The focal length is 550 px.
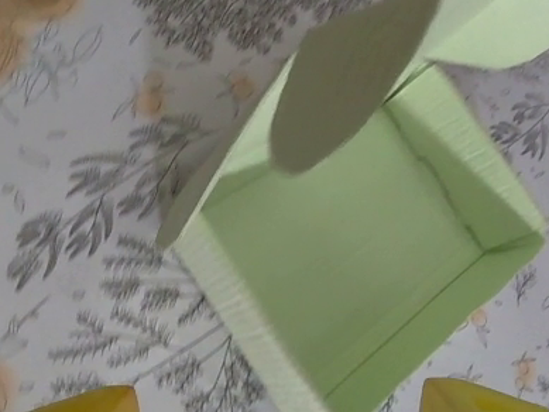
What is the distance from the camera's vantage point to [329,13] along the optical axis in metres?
0.308

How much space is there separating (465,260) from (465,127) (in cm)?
7.2

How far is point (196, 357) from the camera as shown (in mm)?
225

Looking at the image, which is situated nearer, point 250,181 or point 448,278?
point 250,181

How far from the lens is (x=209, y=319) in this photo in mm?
232

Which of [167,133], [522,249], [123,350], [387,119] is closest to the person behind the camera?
[123,350]

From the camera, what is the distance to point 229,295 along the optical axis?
21.4 centimetres

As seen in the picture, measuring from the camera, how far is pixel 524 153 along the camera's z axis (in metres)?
0.341

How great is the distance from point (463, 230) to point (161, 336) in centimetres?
17.4

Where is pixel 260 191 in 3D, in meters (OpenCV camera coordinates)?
(-0.007, -0.007, 0.259)

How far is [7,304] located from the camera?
20.3 cm

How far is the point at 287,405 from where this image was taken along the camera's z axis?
222mm

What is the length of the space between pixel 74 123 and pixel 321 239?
0.123 metres

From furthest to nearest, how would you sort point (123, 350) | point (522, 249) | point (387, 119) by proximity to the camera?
point (387, 119), point (522, 249), point (123, 350)

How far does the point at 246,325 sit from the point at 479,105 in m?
0.212

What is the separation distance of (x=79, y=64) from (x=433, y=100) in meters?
0.172

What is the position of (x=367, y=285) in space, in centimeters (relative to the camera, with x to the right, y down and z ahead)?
(4.5, 3.9, 26.8)

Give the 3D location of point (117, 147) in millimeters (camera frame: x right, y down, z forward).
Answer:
(-68, -25, 237)

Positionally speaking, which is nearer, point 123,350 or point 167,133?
point 123,350

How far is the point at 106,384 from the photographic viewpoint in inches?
8.21

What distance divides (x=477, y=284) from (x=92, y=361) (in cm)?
17.8

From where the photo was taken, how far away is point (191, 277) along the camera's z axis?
0.766ft
